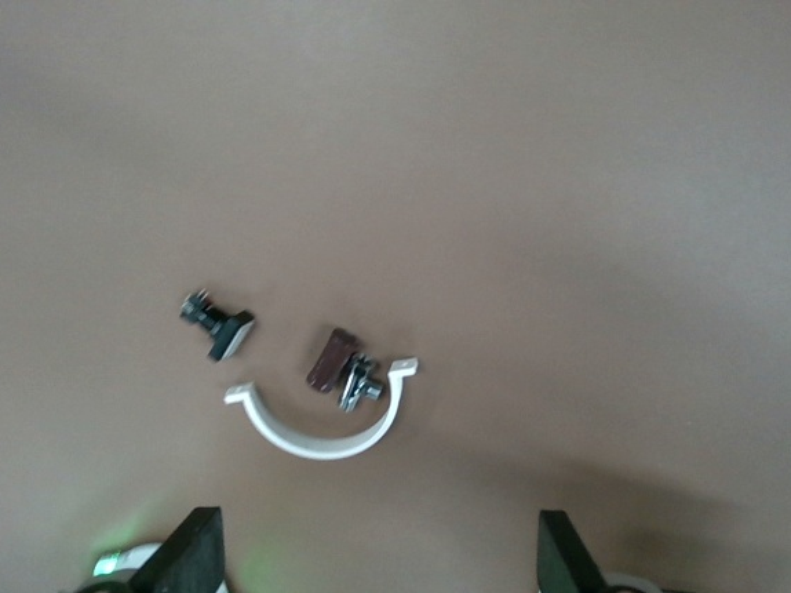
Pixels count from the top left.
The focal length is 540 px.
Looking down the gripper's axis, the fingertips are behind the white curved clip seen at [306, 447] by 39.5 cm.
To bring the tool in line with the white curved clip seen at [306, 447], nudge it left.
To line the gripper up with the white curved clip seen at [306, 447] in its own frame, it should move 10.4 cm to the left and 9.0 cm down.
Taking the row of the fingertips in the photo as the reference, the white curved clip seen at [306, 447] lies above it.
